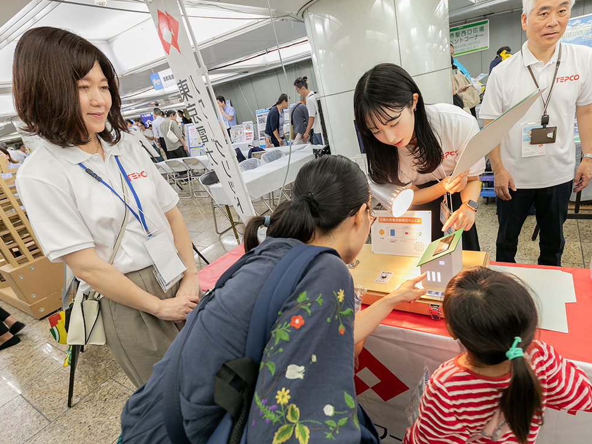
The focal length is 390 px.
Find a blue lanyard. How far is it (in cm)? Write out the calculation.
Location: (132, 190)
Edges: (82, 163), (152, 237)
Apparent size = √((152 - 82)² + (237 - 163)²) = 102 px
Actual size ≈ 28.9 cm
Depth = focal length · actual size / apparent size = 390 · 28.9 / 102 = 110.5 cm
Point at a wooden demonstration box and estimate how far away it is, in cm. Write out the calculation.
Location: (399, 276)
Edges: (352, 276), (486, 264)
Apparent size = √((486 - 352)² + (276 - 264)²) = 135 px
Actual size ≈ 45.0 cm
Depth = focal length · actual size / apparent size = 390 · 45.0 / 135 = 130.0 cm
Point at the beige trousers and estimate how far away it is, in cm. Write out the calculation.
Location: (138, 330)
Edges: (135, 384), (142, 269)
Apparent size = √((142 - 135)² + (384 - 269)²) = 115 px
Actual size ≈ 33.8 cm
Depth = focal length · actual size / apparent size = 390 · 33.8 / 115 = 114.6 cm
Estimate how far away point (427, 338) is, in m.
1.100
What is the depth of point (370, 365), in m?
1.264
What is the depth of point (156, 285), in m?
1.174
